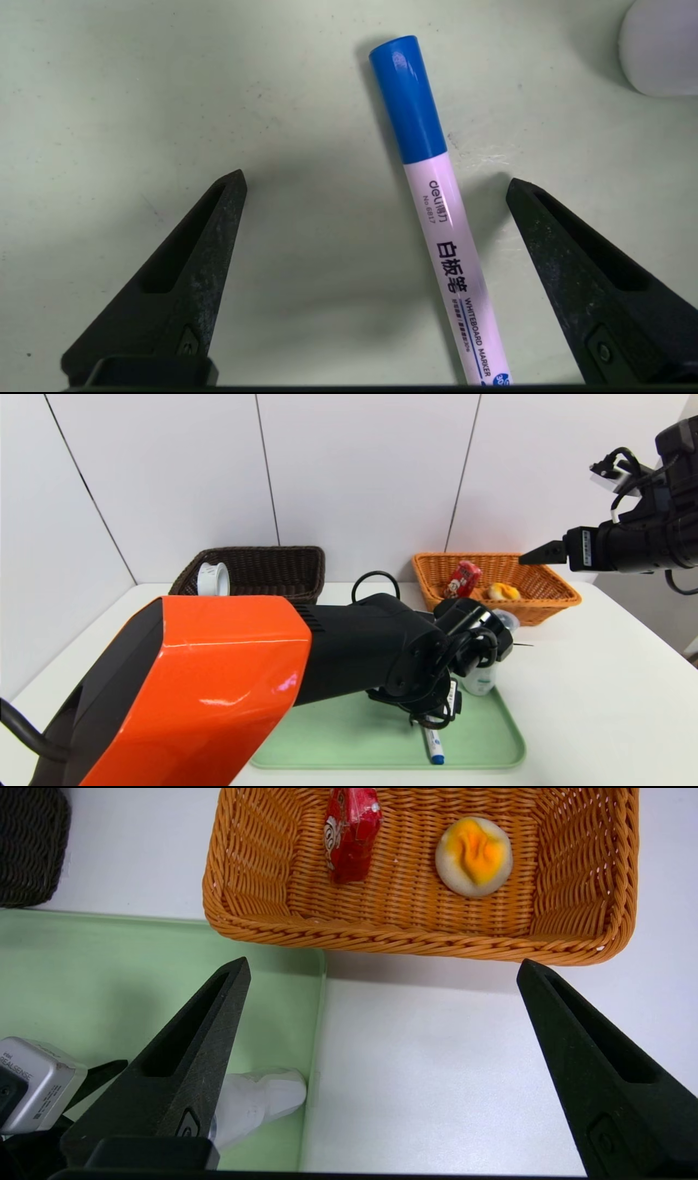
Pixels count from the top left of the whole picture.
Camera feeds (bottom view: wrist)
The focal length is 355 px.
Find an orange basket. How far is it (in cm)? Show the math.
Position in the image: (414, 943)
Opposite edges: (202, 876), (638, 876)
Apparent span = 638 - 202 = 436 px
Actual span ≈ 29.6 cm
Distance = focal length * actual span / apparent span = 355 * 29.6 / 436 = 24.1 cm
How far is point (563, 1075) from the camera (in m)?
0.091
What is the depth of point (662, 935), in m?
0.302
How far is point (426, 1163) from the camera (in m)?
0.291
